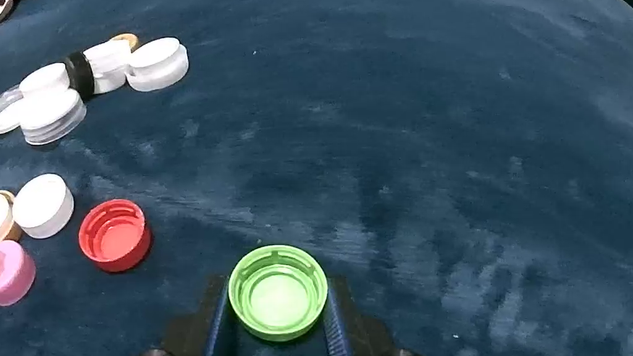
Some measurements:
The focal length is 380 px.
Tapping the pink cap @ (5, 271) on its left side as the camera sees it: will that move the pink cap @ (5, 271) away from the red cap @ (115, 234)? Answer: No
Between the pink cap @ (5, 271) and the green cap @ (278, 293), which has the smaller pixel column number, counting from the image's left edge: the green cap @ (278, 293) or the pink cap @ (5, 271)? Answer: The pink cap
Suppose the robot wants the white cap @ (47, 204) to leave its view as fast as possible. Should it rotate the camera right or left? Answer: Right
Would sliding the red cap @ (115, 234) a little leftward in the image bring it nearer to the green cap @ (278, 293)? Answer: No
